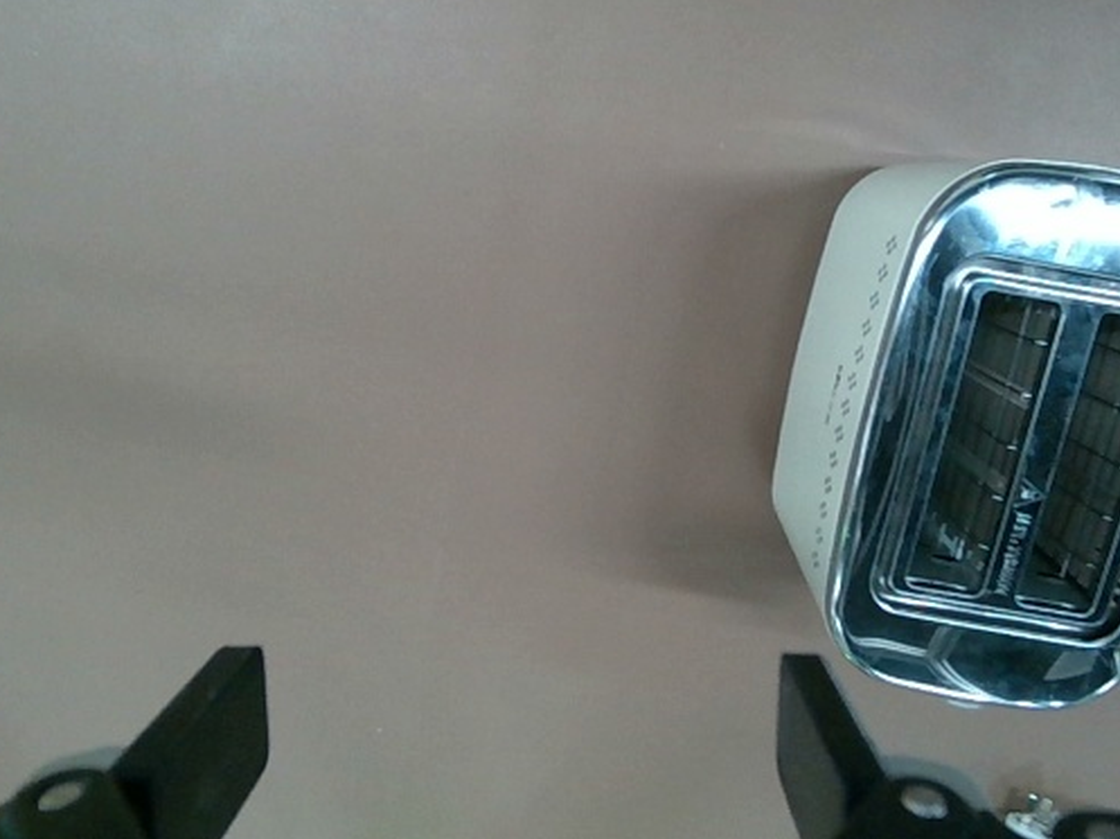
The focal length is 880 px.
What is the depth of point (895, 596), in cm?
39.7
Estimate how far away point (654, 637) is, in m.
0.601
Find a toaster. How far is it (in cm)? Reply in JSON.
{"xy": [1019, 350], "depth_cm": 39.2}
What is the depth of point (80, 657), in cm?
62.1
